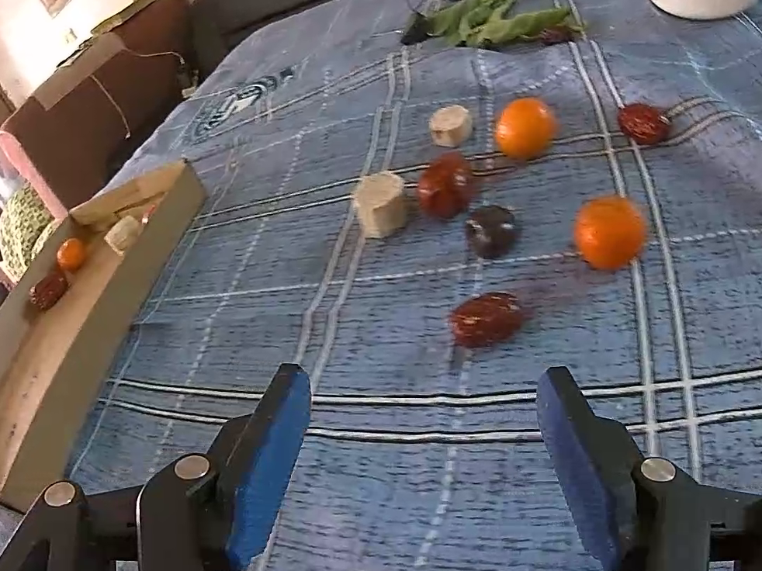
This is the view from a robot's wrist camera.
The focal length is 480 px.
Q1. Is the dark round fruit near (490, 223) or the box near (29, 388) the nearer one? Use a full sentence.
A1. Comparing the dark round fruit near (490, 223) and the box near (29, 388), the smaller distance from the camera belongs to the dark round fruit.

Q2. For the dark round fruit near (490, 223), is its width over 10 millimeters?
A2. yes

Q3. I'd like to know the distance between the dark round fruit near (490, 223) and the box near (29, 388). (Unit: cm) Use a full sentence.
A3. The real-world distance between the dark round fruit near (490, 223) and the box near (29, 388) is approximately 36.2 centimeters.

